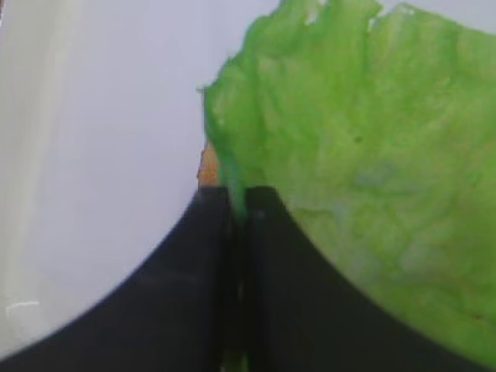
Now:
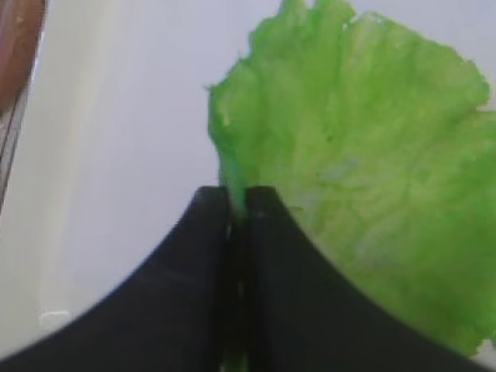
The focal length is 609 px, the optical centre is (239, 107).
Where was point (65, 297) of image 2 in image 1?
[33, 288]
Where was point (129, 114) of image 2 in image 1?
[96, 97]
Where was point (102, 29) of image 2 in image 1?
[66, 7]
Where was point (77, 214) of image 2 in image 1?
[43, 202]
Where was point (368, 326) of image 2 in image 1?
on the gripper
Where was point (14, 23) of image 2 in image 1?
out of view
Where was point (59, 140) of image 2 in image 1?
[23, 125]
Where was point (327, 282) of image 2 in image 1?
on the gripper
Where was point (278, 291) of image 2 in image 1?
on the gripper
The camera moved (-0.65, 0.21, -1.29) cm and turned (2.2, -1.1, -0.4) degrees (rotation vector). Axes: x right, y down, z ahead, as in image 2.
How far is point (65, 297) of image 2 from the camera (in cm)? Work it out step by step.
In image 1: (33, 288)
Lens distortion: small
Without the rotation = (33, 288) rotated by (-2.2, 1.1, 0.4) degrees = (42, 311)
Parallax in x = 42 - 65 = -23 px
Pixels from centre = 42 - 239 = -197 px
Depth = (focal length * move right - pixels from centre * move ahead) / parallax = (609 * (-0.65) - (-197) * (-1.29)) / (-23) = (-395.85 - 254.13) / (-23) = -649.98 / (-23) = 28.3 cm
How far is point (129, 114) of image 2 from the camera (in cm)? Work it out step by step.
In image 1: (96, 97)
Lens distortion: small
Without the rotation = (96, 97) rotated by (-2.2, 1.1, 0.4) degrees = (108, 119)
Parallax in x = 108 - 129 = -21 px
Pixels from centre = 108 - 239 = -131 px
Depth = (focal length * move right - pixels from centre * move ahead) / parallax = (609 * (-0.65) - (-131) * (-1.29)) / (-21) = (-395.85 - 168.99) / (-21) = -564.84 / (-21) = 26.9 cm
